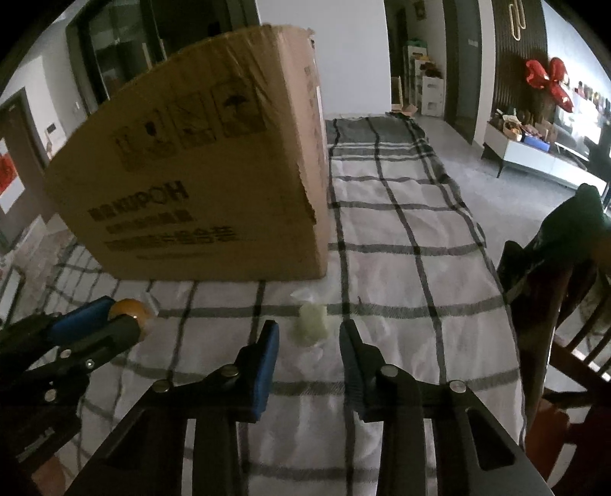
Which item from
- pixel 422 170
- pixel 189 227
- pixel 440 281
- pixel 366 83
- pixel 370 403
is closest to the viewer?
pixel 370 403

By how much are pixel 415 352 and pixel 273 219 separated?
0.110 m

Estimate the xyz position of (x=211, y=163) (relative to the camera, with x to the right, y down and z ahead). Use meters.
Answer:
(-0.044, -0.044, 0.092)

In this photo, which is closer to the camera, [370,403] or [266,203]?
[370,403]

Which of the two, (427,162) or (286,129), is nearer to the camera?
(286,129)

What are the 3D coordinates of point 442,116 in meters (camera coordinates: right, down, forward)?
(1.847, -2.033, 2.416)

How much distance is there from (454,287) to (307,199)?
119 millimetres

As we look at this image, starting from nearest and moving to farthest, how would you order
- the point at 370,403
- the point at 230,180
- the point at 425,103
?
1. the point at 370,403
2. the point at 230,180
3. the point at 425,103

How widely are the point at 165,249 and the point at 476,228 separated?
0.828ft

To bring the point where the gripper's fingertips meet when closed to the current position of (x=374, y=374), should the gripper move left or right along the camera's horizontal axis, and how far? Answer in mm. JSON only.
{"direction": "right", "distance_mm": 22}

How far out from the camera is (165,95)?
6.3cm

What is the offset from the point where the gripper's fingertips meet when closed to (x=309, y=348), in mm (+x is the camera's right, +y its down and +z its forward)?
(-1, 15, 6)

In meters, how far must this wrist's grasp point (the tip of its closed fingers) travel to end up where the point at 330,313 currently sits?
0.024

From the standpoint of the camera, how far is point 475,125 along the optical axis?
67.21 inches

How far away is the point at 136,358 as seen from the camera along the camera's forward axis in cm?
14.1

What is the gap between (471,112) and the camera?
5.716ft

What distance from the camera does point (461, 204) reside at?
0.192 metres

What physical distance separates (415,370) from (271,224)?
0.377 feet

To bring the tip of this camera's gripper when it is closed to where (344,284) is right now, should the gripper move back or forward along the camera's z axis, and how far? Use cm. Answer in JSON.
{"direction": "forward", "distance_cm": 3.3}

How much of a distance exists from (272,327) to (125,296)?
18.8 cm

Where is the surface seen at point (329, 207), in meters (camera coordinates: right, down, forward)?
(0.019, -0.052, 0.215)

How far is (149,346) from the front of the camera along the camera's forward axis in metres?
0.147

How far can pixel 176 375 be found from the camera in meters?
0.132

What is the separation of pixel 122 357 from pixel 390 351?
21.0cm

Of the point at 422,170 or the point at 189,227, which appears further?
the point at 422,170

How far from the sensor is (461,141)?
1.900 meters

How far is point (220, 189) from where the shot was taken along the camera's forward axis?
0.104 metres
